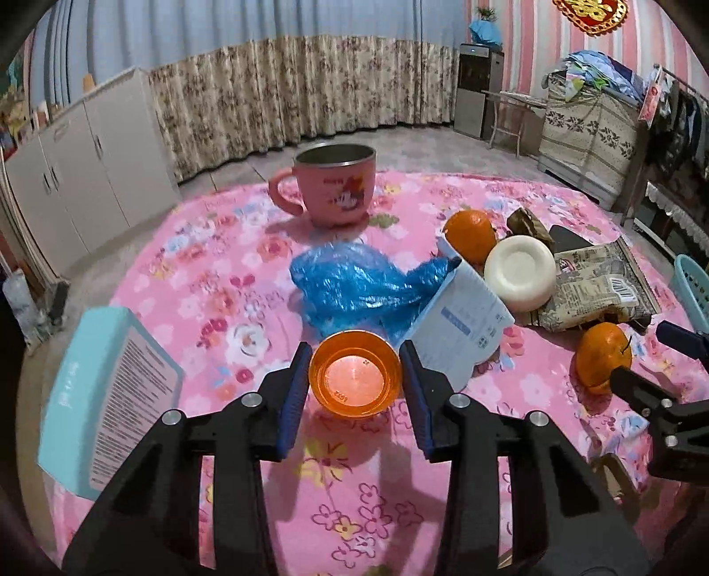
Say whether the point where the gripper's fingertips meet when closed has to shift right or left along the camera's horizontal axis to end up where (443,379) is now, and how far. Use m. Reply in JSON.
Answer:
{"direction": "right", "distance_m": 0.031}

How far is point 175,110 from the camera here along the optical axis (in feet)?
4.30

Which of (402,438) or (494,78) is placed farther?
(494,78)

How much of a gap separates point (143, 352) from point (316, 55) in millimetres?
2343

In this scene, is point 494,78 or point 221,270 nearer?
point 221,270

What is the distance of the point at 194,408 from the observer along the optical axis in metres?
0.14

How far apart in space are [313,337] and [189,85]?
2082 millimetres

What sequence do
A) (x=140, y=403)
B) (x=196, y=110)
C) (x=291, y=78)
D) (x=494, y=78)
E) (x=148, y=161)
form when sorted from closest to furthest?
(x=140, y=403) → (x=148, y=161) → (x=196, y=110) → (x=291, y=78) → (x=494, y=78)

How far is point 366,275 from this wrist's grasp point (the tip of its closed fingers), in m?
0.06

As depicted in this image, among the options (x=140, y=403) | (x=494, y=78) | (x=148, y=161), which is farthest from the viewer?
(x=494, y=78)

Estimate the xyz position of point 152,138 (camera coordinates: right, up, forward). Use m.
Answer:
(-1.034, 0.730, 0.967)

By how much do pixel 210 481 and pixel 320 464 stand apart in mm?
67

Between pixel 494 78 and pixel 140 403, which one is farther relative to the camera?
pixel 494 78

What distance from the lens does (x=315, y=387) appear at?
106mm

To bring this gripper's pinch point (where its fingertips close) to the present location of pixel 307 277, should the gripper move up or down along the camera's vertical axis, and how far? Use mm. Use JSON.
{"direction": "up", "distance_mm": 38}

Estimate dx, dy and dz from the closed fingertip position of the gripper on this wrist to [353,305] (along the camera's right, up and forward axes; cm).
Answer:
(0.0, 2.1, 3.8)

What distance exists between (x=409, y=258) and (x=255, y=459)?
201 millimetres

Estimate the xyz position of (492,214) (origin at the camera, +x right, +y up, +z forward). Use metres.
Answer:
(0.158, 0.077, 0.281)

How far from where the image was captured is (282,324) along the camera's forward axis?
0.612ft

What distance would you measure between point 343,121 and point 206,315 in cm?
240.9

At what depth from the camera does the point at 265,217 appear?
29.1 centimetres

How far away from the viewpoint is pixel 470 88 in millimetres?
2059

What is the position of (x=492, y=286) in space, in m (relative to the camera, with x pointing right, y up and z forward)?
(0.104, -0.004, 0.189)

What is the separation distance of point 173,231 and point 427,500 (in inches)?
14.60

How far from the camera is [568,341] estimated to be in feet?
0.52

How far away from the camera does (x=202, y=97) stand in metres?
1.38

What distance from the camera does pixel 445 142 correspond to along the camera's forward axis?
2087 mm
